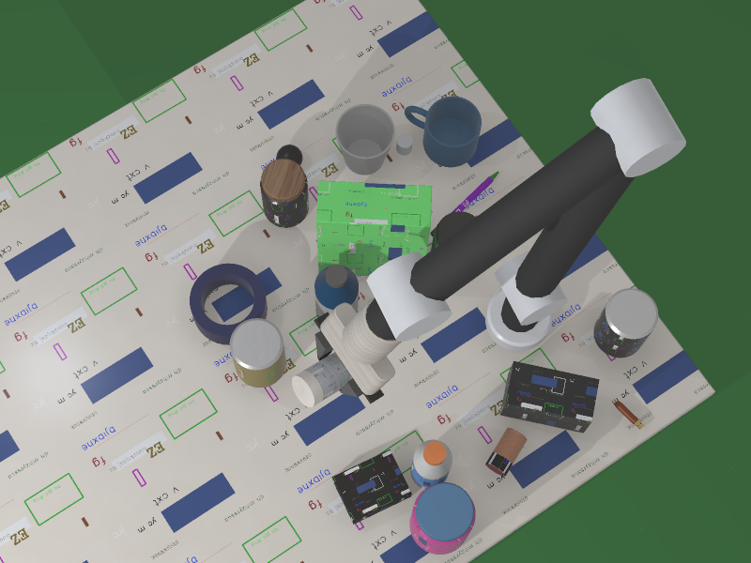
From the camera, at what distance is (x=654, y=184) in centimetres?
314.2

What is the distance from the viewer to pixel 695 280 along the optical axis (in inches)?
121.17

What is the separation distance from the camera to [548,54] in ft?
10.603

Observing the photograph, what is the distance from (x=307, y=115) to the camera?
2.238 m

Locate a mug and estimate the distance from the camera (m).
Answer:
[449,129], 2.232 m

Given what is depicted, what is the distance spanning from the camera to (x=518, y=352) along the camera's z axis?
2130 mm

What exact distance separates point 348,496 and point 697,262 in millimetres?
1322

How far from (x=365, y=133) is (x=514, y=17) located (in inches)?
45.50

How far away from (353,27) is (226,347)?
54.9 cm

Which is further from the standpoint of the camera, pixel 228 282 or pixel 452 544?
pixel 228 282

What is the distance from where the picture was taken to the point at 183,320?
7.001 ft

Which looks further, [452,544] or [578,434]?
[578,434]

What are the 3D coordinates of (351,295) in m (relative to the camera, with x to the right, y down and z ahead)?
(-0.033, 0.019, 2.025)

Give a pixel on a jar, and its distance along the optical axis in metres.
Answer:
(284,192), 2.072 metres

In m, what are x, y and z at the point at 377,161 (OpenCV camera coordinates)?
(0.003, -0.176, 2.152)

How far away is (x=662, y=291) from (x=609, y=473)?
0.406 m

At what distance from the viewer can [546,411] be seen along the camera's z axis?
2026mm

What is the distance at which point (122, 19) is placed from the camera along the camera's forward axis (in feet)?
10.617

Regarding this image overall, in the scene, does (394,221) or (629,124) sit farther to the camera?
(394,221)
